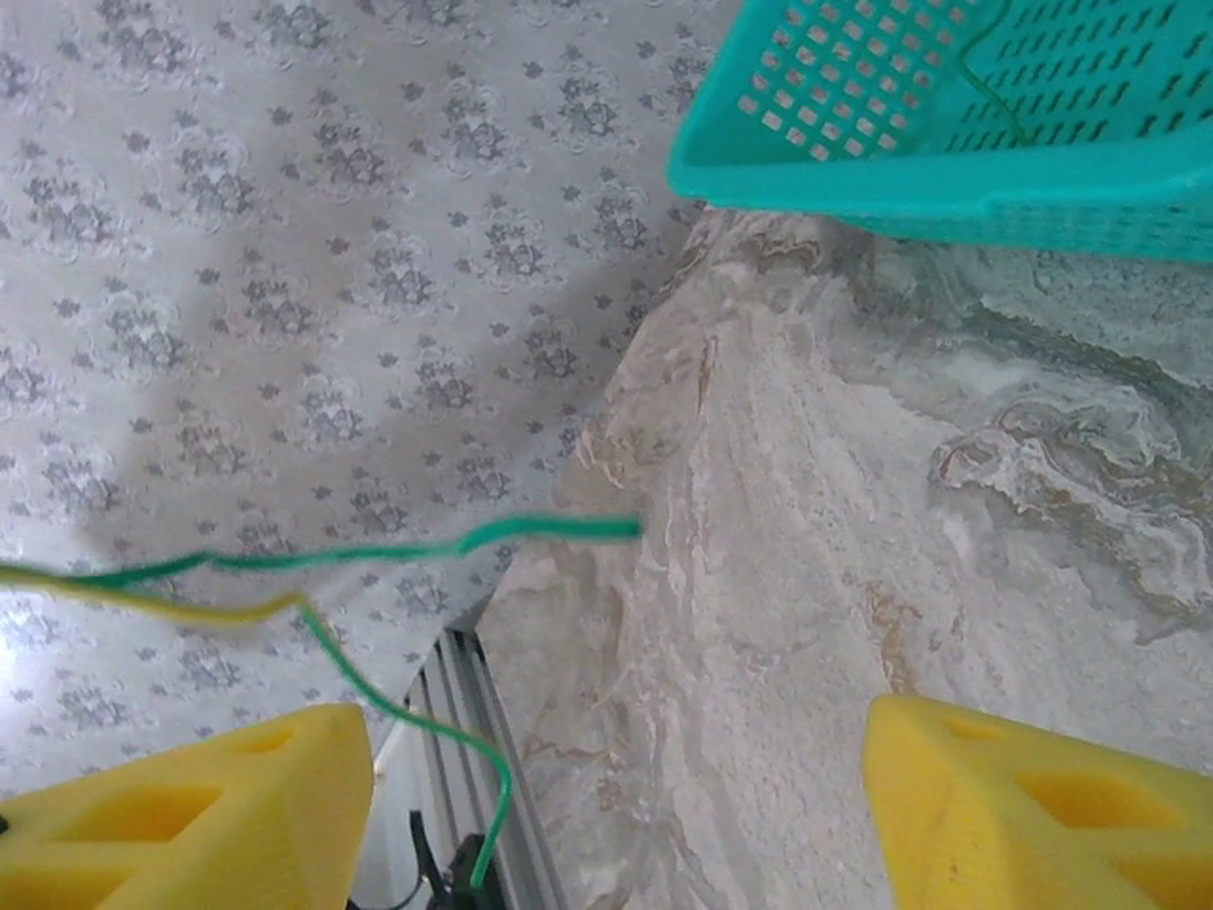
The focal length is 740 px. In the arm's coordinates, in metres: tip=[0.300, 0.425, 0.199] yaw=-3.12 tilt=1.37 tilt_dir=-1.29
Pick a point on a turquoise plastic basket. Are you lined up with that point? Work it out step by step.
Turquoise plastic basket: pixel (836, 109)
Where the gripper would land if it went straight down: below the image
Offset right in the image: about 0.039 m
Offset up in the image: about 0.317 m
Image right, in the arm's axes = (cos(yaw), sin(yaw)) = (cos(-3.12), sin(-3.12)) = (-1.000, -0.022)
Image up, in the arm's axes = (-sin(yaw), cos(yaw)) = (0.022, -1.000)
Move = offset right * image right + offset up * image up = 0.039 * (-1.000, -0.022) + 0.317 * (0.022, -1.000) = (-0.032, -0.318) m
Goal = tip + move = (0.300, 0.425) + (-0.032, -0.318) = (0.268, 0.107) m
Distance to move = sqrt((-0.032)^2 + (-0.318)^2) = 0.320 m
Lined up (within 0.02 m)? 0.320 >= 0.02, so no
